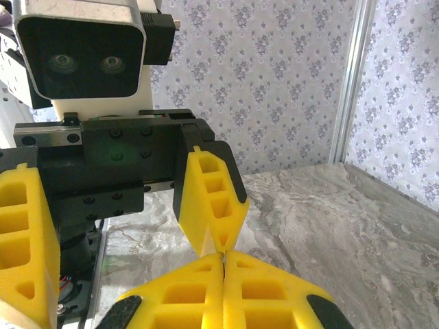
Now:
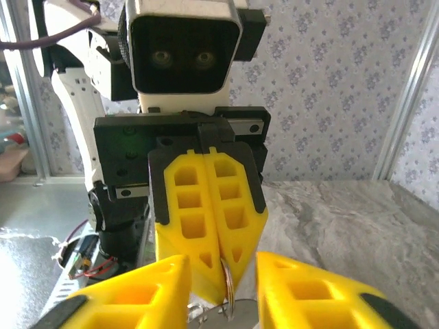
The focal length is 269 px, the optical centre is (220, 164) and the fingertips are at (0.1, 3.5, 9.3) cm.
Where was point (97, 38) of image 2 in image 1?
[6, 39]
